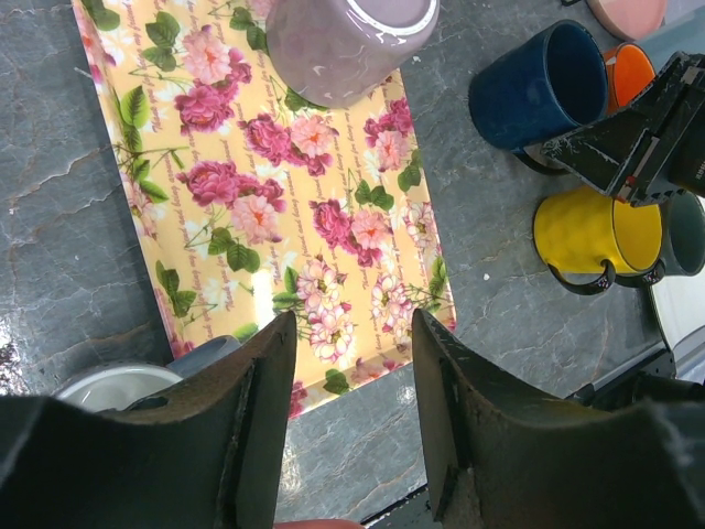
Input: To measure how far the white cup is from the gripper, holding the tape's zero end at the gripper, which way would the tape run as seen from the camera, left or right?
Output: left
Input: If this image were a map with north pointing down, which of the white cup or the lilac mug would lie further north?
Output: the white cup
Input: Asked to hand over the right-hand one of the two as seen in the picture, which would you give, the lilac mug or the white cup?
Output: the lilac mug
